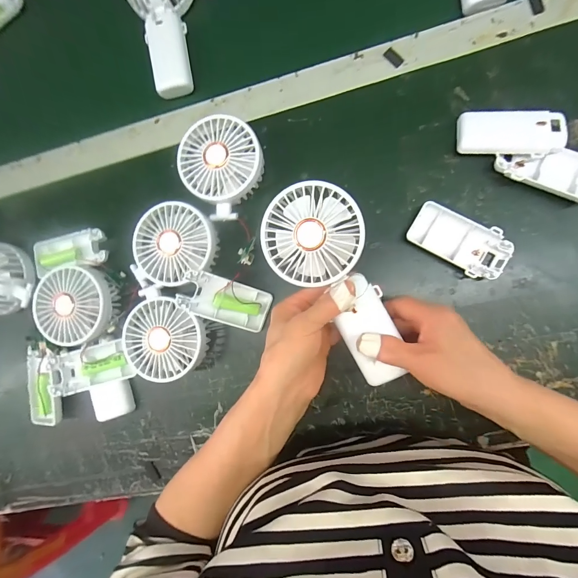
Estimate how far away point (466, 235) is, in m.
0.310
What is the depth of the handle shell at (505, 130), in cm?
31.2
